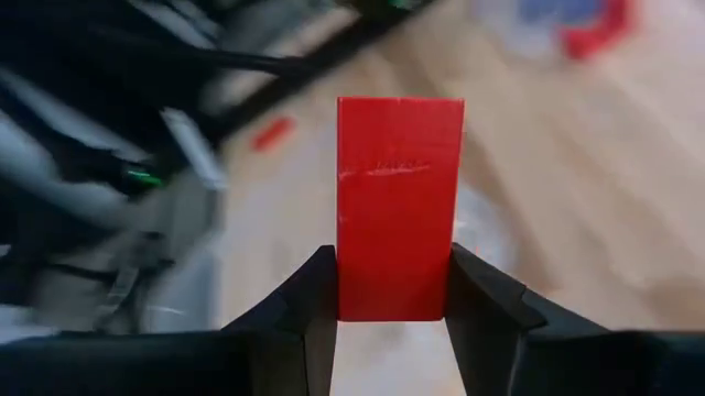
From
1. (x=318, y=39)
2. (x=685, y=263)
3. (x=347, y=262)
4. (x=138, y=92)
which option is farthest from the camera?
(x=318, y=39)

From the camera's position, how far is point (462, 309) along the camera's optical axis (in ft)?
0.277

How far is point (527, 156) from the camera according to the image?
1.153 ft

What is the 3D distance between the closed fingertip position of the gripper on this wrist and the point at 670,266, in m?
0.261

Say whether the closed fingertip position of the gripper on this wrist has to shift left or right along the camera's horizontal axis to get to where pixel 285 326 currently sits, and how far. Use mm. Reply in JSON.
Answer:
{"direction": "left", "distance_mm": 23}

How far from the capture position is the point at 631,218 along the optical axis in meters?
0.282

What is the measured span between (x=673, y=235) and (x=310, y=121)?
46.1 cm

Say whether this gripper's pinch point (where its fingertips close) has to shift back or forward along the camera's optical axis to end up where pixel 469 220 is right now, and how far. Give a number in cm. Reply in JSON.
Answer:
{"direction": "forward", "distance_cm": 24.4}

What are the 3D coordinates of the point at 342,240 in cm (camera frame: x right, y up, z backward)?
(-0.4, -1.1, -9.0)

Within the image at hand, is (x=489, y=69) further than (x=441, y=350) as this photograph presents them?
Yes

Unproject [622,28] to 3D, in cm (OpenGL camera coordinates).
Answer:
(26.6, 17.2, -35.8)

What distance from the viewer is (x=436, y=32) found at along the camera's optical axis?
1.660ft

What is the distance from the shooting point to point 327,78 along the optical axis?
0.600 meters

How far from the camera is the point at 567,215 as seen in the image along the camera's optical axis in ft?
1.009

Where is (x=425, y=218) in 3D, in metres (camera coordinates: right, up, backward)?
(0.016, -0.005, -0.089)

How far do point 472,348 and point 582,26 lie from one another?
1.408 ft

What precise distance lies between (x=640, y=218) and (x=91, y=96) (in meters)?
0.744

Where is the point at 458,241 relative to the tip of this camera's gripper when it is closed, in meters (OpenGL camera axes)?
(0.086, -0.024, -0.240)

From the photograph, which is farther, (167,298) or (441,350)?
(167,298)

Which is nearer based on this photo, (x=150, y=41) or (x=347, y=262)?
(x=347, y=262)

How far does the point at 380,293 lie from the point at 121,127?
2.323ft

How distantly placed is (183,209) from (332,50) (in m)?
0.390

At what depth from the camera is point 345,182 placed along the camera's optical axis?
0.087 metres

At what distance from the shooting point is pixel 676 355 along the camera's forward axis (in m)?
0.036

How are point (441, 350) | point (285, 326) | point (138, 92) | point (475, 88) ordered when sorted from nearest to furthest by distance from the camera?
point (285, 326) < point (441, 350) < point (475, 88) < point (138, 92)

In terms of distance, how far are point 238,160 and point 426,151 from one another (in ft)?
1.953

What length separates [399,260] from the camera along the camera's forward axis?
0.091 metres
